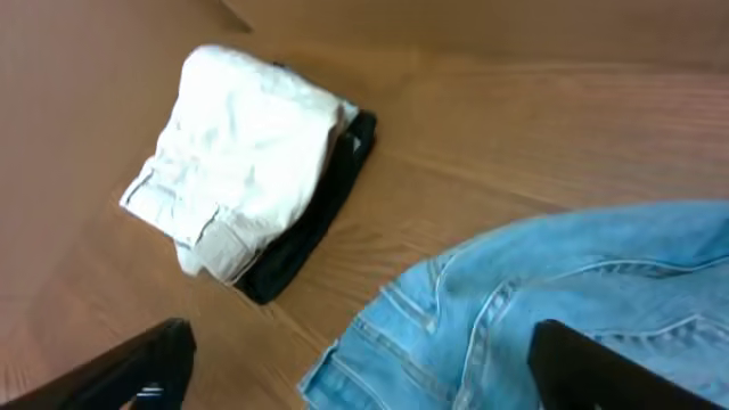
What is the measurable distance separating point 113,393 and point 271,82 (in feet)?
1.30

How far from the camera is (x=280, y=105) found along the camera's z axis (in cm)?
39.9

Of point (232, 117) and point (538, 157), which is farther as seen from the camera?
point (232, 117)

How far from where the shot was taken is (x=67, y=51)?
1.962 ft

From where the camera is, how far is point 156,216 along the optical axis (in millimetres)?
432

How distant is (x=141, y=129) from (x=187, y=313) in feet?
1.40

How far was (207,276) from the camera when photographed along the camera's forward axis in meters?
0.49

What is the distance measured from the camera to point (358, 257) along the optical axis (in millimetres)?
398

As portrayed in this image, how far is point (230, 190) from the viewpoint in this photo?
0.41 m

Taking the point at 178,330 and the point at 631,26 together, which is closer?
the point at 178,330

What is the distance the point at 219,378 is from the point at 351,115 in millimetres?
335

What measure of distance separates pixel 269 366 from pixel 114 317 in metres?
0.31

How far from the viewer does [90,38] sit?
61.4cm

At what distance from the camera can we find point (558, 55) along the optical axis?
1.270 feet

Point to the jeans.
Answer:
[570, 308]

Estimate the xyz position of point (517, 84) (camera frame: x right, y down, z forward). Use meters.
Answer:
(0.168, -0.127, 0.395)

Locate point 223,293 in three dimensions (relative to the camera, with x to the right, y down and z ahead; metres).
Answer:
(-0.173, 0.114, 0.466)

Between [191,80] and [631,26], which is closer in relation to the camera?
[631,26]
